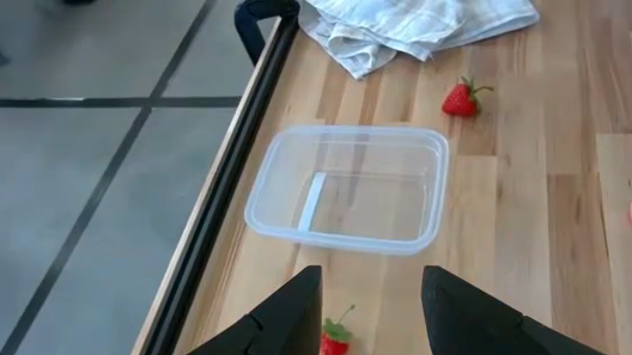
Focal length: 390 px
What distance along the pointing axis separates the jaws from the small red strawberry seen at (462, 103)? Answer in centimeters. 33.2 centimetres.
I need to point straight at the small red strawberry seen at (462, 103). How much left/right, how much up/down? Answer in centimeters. 11.4 centimetres right and 3.1 centimetres up, then it's aligned.
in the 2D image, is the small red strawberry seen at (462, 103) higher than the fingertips Yes.
